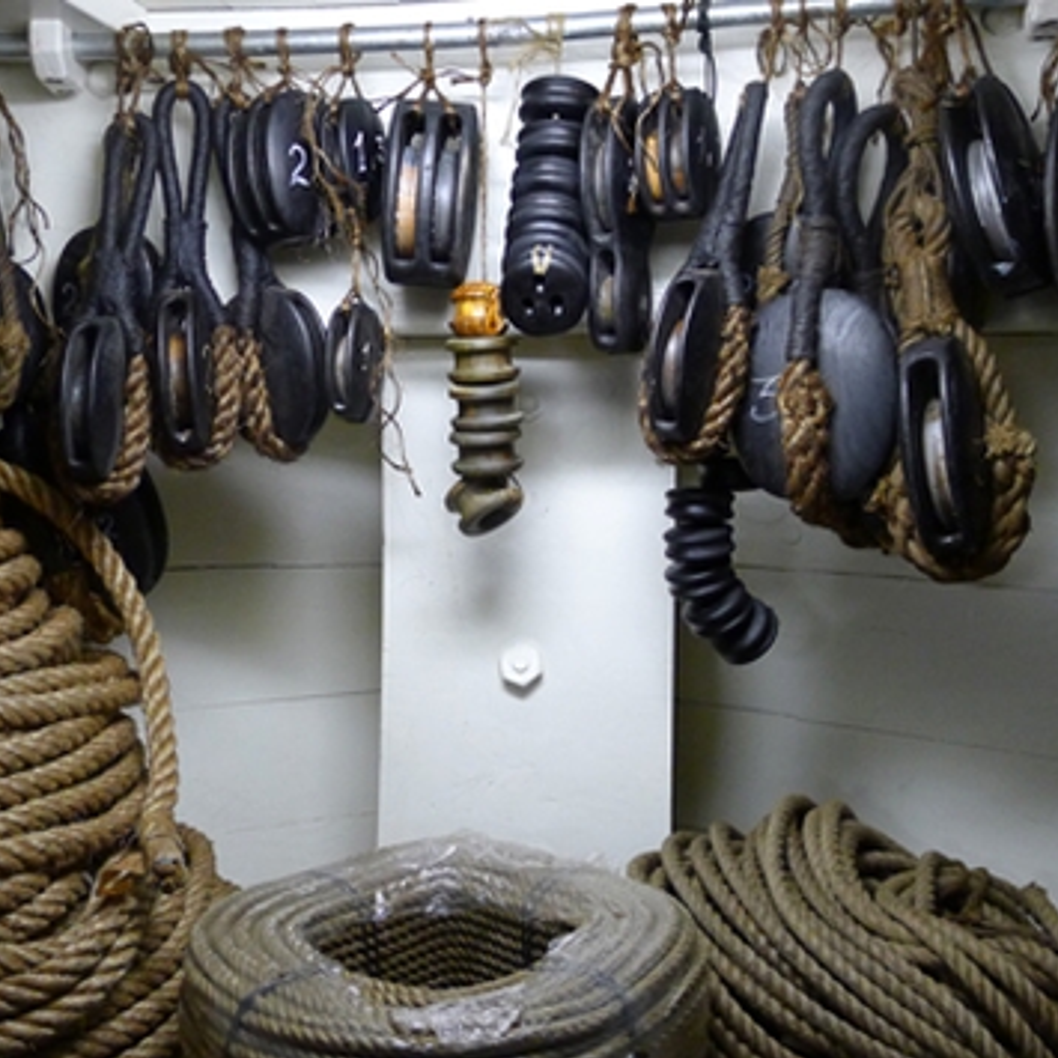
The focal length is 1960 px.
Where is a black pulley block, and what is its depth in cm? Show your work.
Position in the image: (183, 281)
Edge pixels: (183, 457), (186, 84)
Apparent span = √((186 − 183)² + (457 − 84)²) = 373 px
True span ≈ 45.0 cm
Depth = focal length × true span / apparent span = 1960 × 45.0 / 373 = 236.5 cm
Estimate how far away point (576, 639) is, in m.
2.536
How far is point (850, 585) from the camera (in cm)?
277.3
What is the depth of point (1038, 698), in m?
2.628
